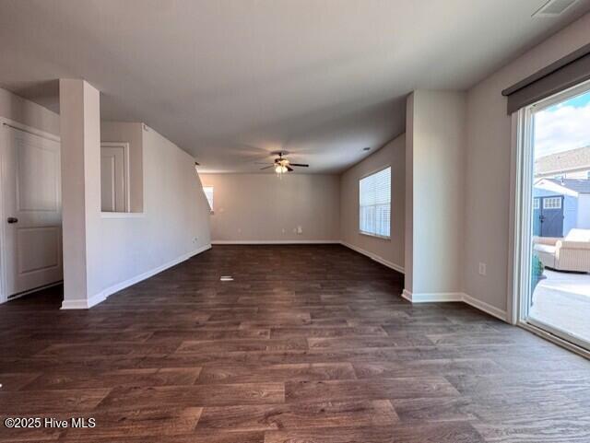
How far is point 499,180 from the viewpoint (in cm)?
262

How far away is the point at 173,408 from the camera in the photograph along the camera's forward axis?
1.37 metres

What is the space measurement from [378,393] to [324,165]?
6.57 metres

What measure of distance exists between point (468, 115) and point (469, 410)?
292 centimetres

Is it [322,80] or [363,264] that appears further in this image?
[363,264]

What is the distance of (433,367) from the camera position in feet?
5.71

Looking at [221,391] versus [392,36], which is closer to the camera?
[221,391]

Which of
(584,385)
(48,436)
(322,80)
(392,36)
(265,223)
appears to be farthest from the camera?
(265,223)

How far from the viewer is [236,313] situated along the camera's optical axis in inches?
107

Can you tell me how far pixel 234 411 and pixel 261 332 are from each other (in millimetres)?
914

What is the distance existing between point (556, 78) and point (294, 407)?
9.59ft

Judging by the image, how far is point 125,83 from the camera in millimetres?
2848

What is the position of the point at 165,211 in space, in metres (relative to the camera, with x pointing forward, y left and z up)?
(5.03, 2.43, 0.19)

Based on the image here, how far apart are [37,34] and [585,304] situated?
16.7 feet

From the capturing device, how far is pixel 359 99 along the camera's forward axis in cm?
323

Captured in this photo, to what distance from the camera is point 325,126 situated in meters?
4.20

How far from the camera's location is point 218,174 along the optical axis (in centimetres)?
908

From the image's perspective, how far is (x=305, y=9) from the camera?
1816mm

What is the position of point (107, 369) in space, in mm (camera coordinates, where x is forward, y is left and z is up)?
(1716, 1198, -948)

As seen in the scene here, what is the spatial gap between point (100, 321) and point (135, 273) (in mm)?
1628

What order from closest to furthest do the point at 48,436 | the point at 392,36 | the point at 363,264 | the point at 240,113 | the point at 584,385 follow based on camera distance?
1. the point at 48,436
2. the point at 584,385
3. the point at 392,36
4. the point at 240,113
5. the point at 363,264

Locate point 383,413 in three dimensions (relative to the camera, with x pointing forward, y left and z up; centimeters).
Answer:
(134, -44, -96)

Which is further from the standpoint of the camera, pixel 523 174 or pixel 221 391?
pixel 523 174
